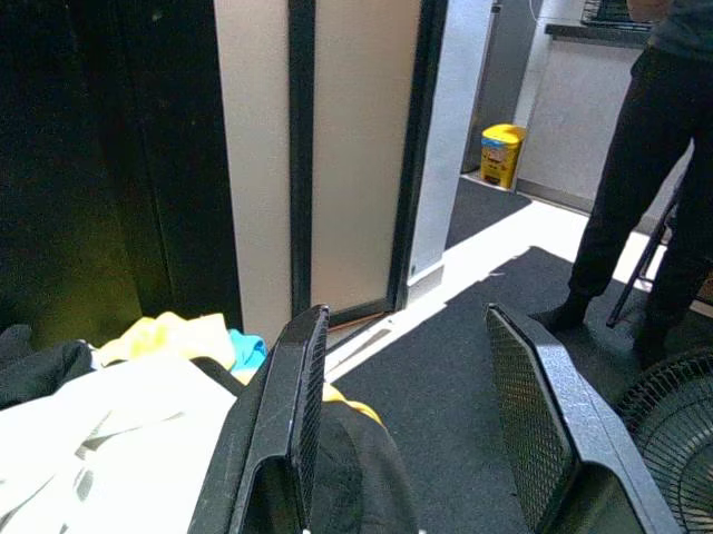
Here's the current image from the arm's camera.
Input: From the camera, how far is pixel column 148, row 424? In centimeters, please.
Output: Approximately 25.0 cm.
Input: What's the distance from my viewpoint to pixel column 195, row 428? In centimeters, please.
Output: Approximately 25.4 cm.
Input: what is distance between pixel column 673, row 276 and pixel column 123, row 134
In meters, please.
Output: Just about 1.210 m.
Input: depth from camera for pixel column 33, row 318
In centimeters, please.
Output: It's roughly 39.5 cm from the lens.
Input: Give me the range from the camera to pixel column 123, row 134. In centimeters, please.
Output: Approximately 39.0 cm.
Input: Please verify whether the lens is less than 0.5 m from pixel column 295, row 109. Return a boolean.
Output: False
